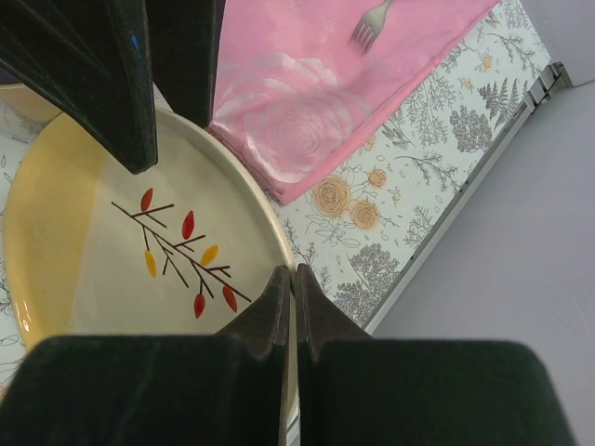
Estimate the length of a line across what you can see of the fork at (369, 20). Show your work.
Real size ≈ 2.3 cm
Opposite edges: (361, 16), (382, 28)
Apparent size = √((382 - 361)² + (28 - 16)²) = 24 px
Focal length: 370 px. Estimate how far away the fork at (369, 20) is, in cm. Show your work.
Depth = focal length × real size / apparent size = 370 × 2.3 / 24 = 35.5 cm
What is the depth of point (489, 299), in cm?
32.6
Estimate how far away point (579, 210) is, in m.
0.331
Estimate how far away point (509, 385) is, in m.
0.031
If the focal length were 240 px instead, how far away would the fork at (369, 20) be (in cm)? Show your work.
Depth = focal length × real size / apparent size = 240 × 2.3 / 24 = 23.0 cm
